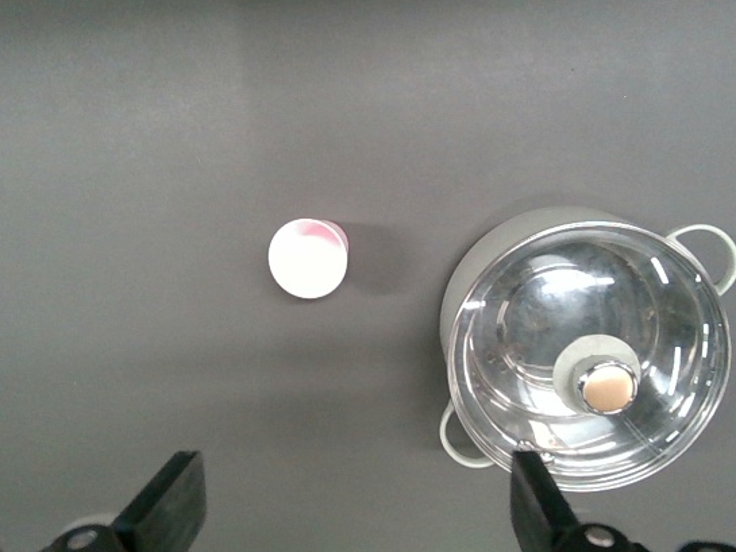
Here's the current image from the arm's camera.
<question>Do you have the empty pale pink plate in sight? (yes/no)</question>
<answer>no</answer>
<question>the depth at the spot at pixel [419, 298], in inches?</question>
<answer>23.1 inches</answer>
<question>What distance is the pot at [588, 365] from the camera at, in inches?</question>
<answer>15.7 inches</answer>
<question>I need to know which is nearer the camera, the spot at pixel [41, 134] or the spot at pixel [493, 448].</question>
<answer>the spot at pixel [493, 448]</answer>
